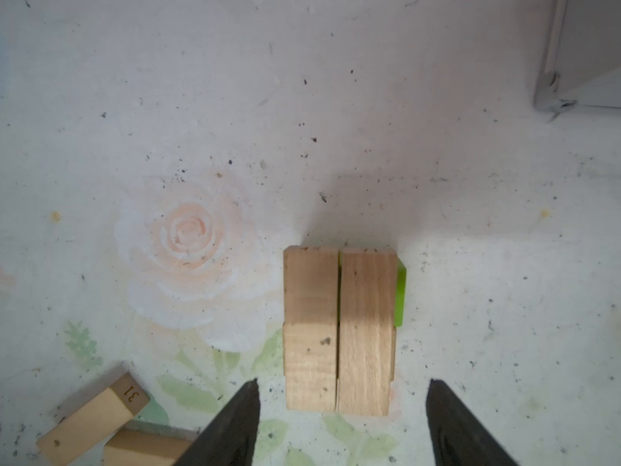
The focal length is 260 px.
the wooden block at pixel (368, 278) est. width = 2.5 cm
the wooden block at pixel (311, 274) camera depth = 11.8 cm
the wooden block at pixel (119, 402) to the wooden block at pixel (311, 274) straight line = 16.4 cm
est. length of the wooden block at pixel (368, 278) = 7.8 cm
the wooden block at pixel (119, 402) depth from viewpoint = 17.0 cm
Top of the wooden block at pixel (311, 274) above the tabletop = 4.4 cm
